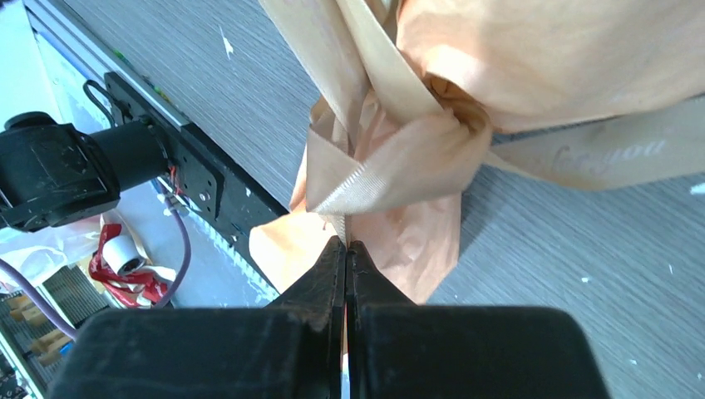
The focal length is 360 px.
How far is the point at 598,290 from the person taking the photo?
173mm

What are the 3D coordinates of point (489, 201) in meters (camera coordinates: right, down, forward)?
(0.071, 0.000, 0.188)

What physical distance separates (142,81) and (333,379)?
40.4 cm

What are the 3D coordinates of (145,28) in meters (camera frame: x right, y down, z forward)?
(-0.189, -0.155, 0.321)

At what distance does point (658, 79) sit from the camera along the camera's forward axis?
4.64 inches

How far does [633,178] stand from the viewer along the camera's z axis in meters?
0.14

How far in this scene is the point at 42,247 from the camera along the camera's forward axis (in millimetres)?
587

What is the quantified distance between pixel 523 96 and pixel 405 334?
126 millimetres

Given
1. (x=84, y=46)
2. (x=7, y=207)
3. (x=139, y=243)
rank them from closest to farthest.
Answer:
(x=7, y=207)
(x=84, y=46)
(x=139, y=243)

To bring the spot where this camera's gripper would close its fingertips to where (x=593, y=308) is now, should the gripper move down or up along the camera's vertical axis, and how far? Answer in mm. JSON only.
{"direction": "down", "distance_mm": 37}

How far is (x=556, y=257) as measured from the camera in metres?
0.18

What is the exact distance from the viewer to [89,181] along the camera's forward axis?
0.31 metres

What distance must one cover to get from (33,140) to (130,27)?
13.3 cm

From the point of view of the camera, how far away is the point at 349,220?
135 mm

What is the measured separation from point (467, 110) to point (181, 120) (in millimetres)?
310

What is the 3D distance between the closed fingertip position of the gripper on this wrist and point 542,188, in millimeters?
96

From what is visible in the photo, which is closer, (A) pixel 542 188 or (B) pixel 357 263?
(B) pixel 357 263

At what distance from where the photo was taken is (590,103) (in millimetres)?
127

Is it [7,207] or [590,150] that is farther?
[7,207]

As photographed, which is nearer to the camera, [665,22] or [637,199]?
[665,22]

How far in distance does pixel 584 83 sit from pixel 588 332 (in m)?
0.13

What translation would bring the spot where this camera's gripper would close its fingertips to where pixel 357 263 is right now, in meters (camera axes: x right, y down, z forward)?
(0.004, 0.002, -0.043)

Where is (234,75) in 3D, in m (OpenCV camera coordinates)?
(-0.092, -0.096, 0.272)

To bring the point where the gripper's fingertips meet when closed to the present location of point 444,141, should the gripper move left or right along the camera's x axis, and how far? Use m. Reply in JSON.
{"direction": "right", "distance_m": 0.037}

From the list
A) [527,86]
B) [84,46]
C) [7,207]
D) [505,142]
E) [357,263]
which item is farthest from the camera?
[84,46]

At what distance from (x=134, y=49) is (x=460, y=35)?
348mm

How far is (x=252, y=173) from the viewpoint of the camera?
12.48 inches
